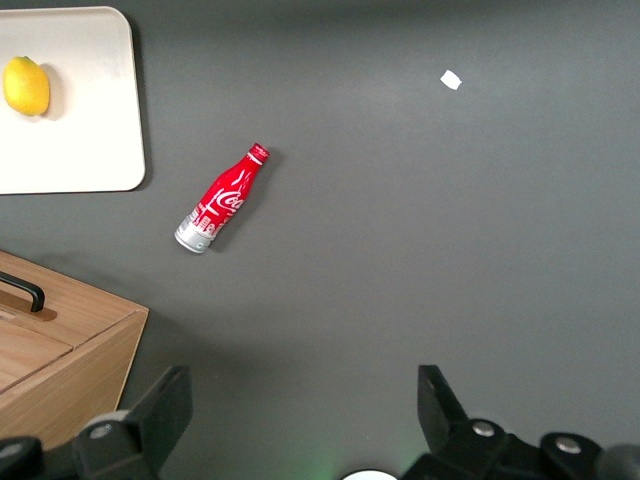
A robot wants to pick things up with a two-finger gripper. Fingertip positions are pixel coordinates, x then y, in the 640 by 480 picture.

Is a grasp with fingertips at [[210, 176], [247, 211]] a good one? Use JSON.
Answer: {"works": true}

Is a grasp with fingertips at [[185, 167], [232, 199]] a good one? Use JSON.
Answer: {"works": false, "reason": "finger_hits_object"}

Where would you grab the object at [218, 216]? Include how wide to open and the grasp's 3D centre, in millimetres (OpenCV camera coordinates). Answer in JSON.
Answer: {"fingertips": [[208, 182], [244, 212]], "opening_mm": 71, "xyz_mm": [-148, -65, 582]}

